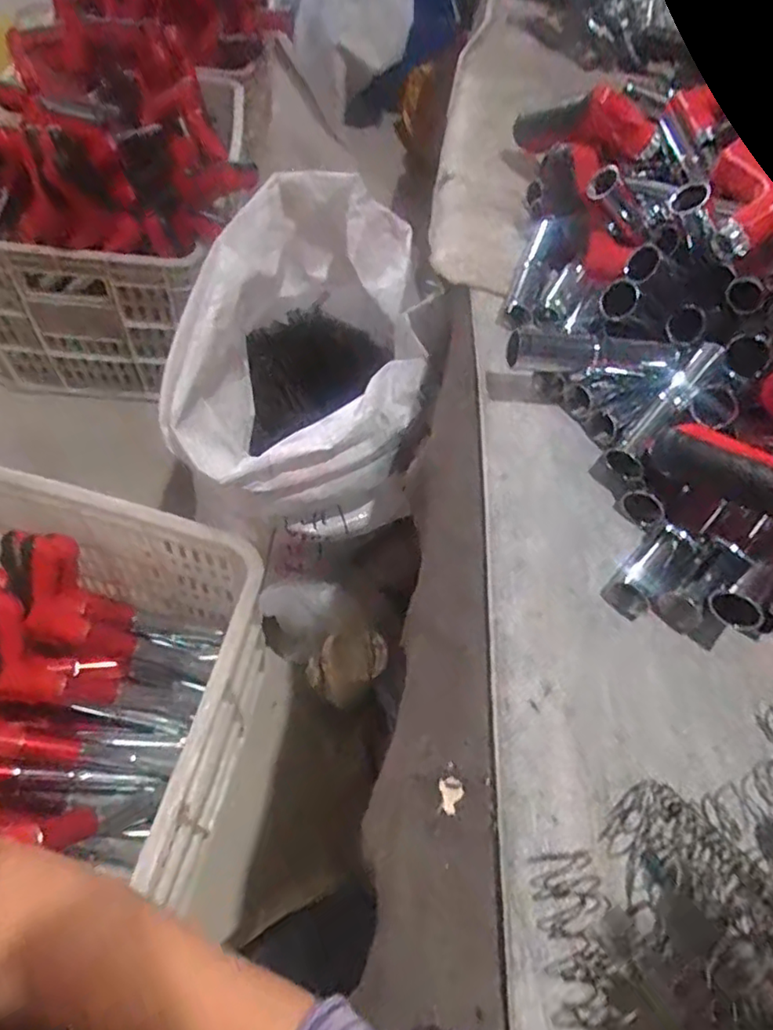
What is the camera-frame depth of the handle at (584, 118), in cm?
55.5
